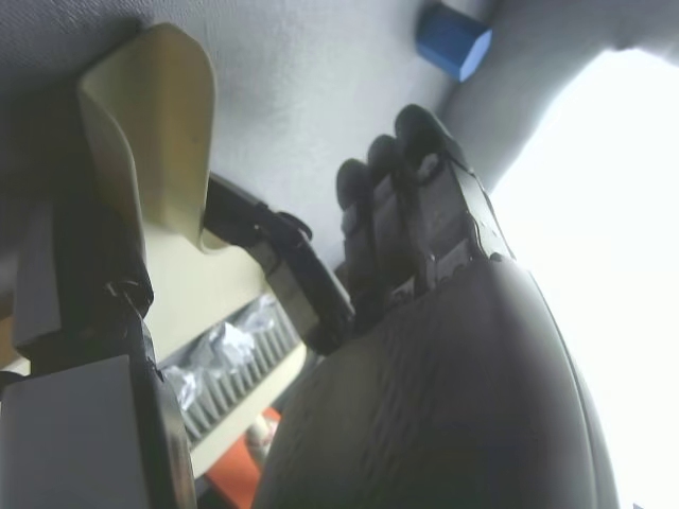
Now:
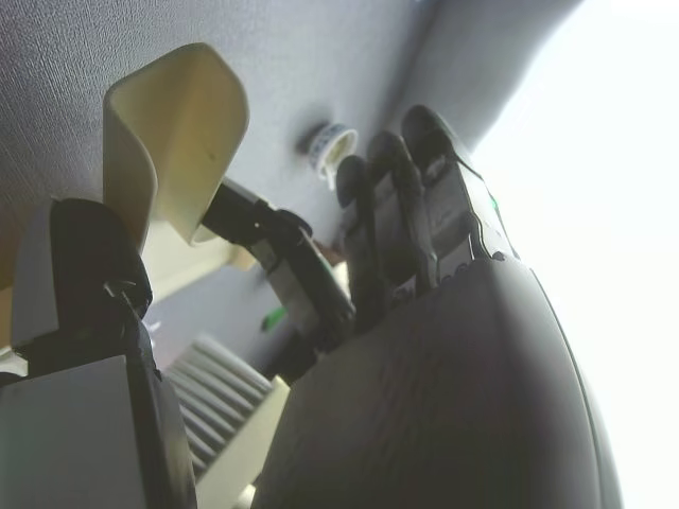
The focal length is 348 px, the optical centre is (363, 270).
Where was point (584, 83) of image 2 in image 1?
[589, 129]
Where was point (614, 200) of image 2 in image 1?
[623, 224]
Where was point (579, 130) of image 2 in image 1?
[588, 167]
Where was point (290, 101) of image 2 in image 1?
[359, 155]
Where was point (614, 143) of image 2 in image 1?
[619, 177]
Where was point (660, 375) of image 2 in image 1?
out of view
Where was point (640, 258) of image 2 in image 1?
[650, 273]
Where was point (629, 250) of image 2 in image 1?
[640, 267]
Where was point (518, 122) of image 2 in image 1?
[535, 161]
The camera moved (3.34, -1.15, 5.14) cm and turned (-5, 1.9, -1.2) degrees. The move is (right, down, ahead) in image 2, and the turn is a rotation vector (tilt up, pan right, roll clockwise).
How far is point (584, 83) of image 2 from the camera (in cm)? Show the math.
Same point in image 1: (589, 129)
Lens distortion: small
Corrected for the turn = (589, 129) rotated by (5, -1.9, 1.2) degrees = (585, 101)
Parallax in y = 101 − 83 = 18 px
Pixels from centre = 101 − 270 = -169 px
Depth = (focal length × move down − pixels from centre × move ahead) / parallax = (348 × (-1.15) − (-169) × 5.14) / 18 = (-400.2 − (-868.66)) / 18 = 468.46 / 18 = 26.0 cm
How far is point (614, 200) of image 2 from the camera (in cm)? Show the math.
Same point in image 1: (623, 224)
Lens distortion: small
Corrected for the turn = (623, 224) rotated by (5, -1.9, 1.2) degrees = (610, 199)
Parallax in x = 610 − 614 = -4 px, too small to triangulate
Depth by eye ≈ 30.2 cm
